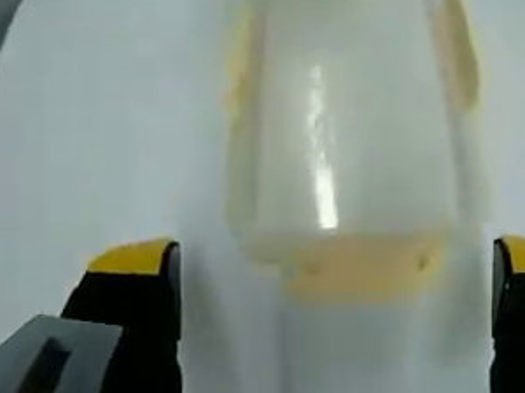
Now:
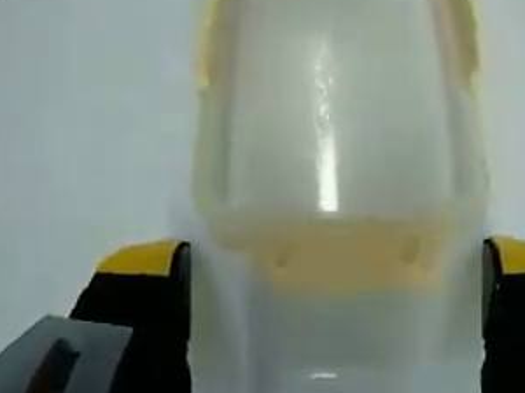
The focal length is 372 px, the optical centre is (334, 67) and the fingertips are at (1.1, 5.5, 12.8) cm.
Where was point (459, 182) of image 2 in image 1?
[462, 201]
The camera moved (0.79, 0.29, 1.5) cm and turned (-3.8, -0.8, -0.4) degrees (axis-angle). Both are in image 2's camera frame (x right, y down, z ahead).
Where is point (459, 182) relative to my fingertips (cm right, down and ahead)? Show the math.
Same point in image 1: (462, 201)
Lens distortion: too large to triangulate
Depth ≈ 13.4 cm
Right of the camera ≈ 4.9 cm
Down from the camera ≈ 4.5 cm
From the fingertips = (right, down, depth) - fingertips = (4.9, 4.5, 13.4) - (1.1, 5.5, 12.8) = (3.8, -1.0, 0.6) cm
Between the fingers? maybe
